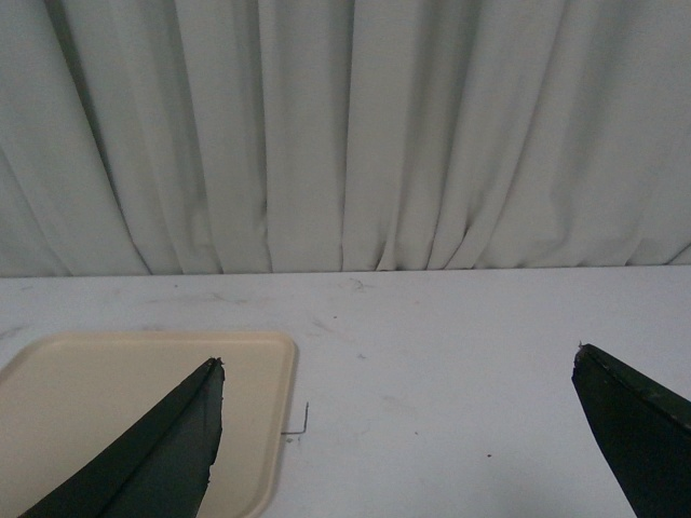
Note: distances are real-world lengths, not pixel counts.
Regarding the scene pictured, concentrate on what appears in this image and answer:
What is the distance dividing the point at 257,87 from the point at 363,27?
12.7 centimetres

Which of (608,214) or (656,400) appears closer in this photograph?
(656,400)

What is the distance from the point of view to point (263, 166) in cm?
51.3

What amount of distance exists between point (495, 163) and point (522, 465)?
0.34 m

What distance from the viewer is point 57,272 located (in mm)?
614

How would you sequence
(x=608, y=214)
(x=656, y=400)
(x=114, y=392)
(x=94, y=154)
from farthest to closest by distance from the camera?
(x=608, y=214)
(x=94, y=154)
(x=114, y=392)
(x=656, y=400)

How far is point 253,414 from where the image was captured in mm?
408

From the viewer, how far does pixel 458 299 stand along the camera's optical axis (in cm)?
57.3

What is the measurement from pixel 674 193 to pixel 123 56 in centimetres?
68.2

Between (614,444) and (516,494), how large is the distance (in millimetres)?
308

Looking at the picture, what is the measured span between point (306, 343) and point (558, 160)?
38.3 cm

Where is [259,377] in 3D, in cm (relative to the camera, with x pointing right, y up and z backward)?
(-9.1, -11.9, -45.2)

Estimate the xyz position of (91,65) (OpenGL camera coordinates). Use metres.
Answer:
(-0.272, 0.213, -0.455)

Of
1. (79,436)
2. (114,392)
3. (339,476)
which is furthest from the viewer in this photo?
(114,392)

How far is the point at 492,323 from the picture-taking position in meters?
0.53

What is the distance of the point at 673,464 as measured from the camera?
0.07 m

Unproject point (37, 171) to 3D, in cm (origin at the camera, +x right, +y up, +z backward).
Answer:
(-36.8, 11.1, -50.7)

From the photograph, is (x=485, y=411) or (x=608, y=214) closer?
(x=485, y=411)

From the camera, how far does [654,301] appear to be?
0.57 m

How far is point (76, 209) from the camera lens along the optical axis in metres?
0.54

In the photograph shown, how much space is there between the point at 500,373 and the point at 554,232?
9.83 inches

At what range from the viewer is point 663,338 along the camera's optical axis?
1.654 ft
